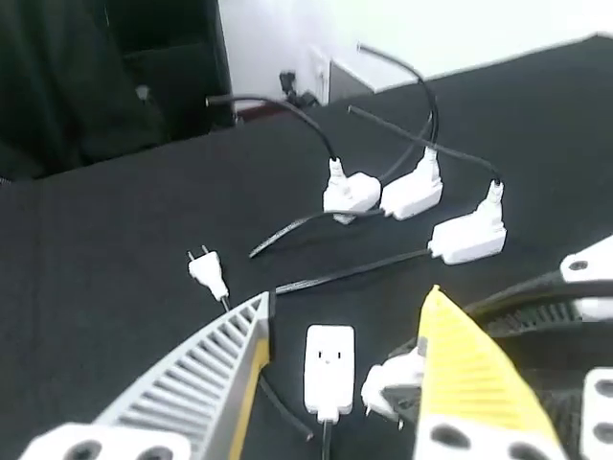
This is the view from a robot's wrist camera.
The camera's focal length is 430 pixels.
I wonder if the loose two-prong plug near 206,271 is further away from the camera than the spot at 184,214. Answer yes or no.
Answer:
no
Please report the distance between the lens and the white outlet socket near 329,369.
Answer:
263mm
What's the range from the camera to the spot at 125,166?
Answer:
443mm
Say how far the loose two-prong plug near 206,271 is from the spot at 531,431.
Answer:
279mm
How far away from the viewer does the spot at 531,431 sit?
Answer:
74mm
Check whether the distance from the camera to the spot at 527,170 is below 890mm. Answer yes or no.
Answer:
yes
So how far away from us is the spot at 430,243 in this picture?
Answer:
346mm
